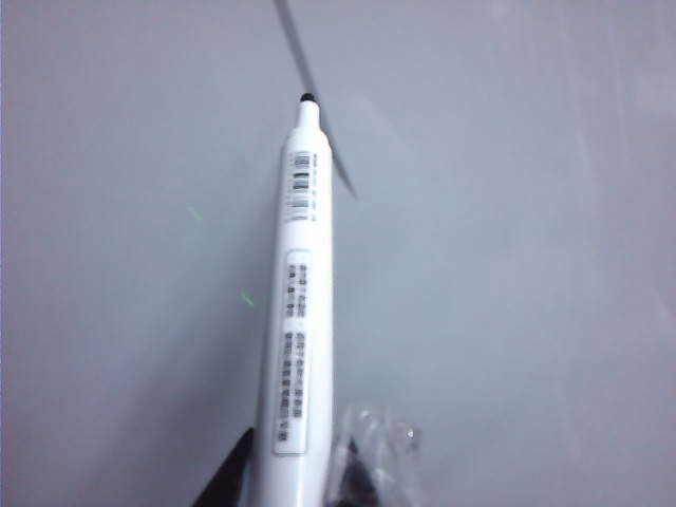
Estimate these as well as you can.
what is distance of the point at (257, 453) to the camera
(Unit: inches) approx. 3.5 in
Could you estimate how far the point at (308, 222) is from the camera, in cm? approx. 11.1 cm
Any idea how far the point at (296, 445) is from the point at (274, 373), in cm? approx. 1.4 cm
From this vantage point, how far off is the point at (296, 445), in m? approx. 0.087 m
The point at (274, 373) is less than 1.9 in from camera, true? no
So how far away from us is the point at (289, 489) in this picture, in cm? approx. 8.1 cm
